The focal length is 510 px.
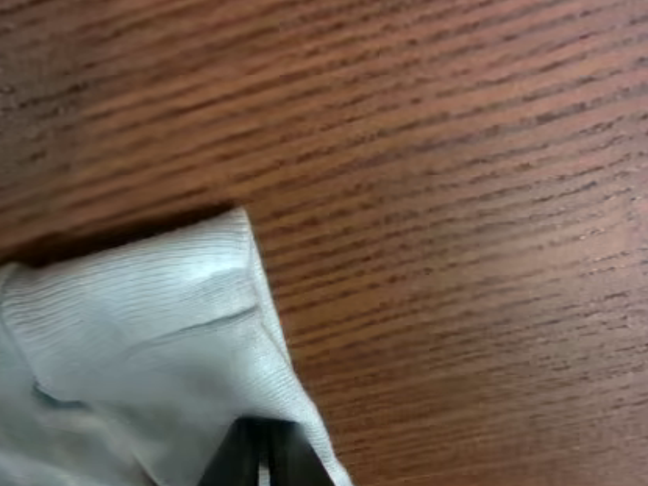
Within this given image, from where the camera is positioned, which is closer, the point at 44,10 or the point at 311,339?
the point at 44,10

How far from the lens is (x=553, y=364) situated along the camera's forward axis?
0.097 metres

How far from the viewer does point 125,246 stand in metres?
0.075

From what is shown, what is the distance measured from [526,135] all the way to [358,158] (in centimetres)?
2.4

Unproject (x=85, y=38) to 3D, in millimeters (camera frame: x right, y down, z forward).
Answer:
(-30, -26, 61)

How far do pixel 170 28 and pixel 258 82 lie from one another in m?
0.013

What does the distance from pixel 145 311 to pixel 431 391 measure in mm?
54

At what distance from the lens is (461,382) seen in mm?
96

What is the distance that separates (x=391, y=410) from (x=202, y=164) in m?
0.059

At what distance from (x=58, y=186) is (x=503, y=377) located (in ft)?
0.273

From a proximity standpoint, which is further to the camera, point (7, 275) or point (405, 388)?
point (405, 388)

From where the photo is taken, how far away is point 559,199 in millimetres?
80

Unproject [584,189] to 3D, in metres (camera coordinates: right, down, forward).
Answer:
(0.039, -0.008, 0.080)

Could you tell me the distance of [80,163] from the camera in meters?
0.069

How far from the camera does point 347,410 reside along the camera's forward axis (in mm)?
96

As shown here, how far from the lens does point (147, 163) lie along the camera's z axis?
70 mm

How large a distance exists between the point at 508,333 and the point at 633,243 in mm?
24

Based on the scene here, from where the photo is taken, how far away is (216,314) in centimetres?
8.0

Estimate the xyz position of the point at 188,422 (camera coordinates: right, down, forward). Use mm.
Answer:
(-25, 33, 91)

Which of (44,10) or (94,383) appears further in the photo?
(94,383)

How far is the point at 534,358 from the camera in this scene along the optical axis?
0.313 feet
